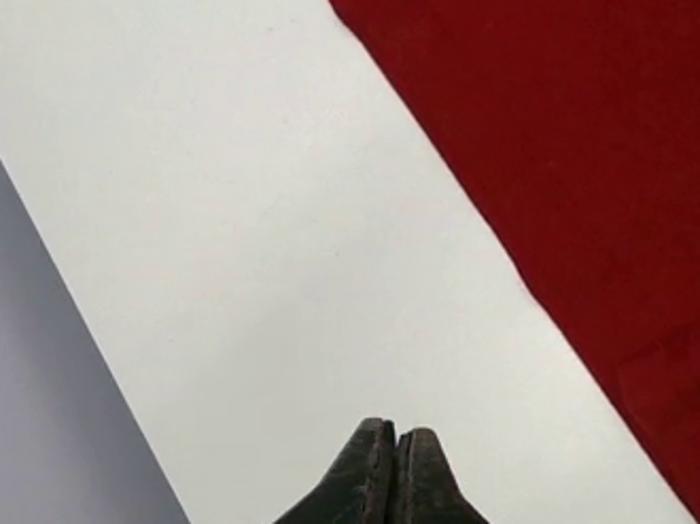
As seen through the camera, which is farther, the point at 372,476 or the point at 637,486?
the point at 637,486

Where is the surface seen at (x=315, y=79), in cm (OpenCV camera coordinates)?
(-1.4, -7.7, 36.6)

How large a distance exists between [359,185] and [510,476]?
135 mm

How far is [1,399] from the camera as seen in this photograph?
431 mm

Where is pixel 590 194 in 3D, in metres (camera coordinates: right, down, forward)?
(0.087, -0.025, 0.298)

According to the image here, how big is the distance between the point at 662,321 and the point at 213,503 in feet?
0.78

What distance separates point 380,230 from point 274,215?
56 millimetres

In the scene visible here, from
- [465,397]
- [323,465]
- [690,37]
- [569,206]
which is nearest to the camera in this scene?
[690,37]

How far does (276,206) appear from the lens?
1.245 ft

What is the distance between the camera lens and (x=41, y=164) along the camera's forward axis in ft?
1.53

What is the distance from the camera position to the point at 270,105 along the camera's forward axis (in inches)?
14.96

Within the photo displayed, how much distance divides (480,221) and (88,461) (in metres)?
0.25

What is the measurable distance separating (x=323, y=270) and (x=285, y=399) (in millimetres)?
63

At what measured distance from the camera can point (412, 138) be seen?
1.114 feet

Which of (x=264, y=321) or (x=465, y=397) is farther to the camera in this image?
(x=264, y=321)

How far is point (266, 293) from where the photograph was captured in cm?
38.4

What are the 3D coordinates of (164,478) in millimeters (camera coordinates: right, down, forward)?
(-95, 112, 430)

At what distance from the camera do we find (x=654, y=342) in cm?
28.4

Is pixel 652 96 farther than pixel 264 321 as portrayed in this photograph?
No

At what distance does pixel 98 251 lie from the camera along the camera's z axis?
0.45 metres

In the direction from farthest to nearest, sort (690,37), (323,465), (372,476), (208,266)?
1. (208,266)
2. (323,465)
3. (690,37)
4. (372,476)

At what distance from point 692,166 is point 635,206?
2.4 cm

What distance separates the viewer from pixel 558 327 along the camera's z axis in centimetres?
30.5
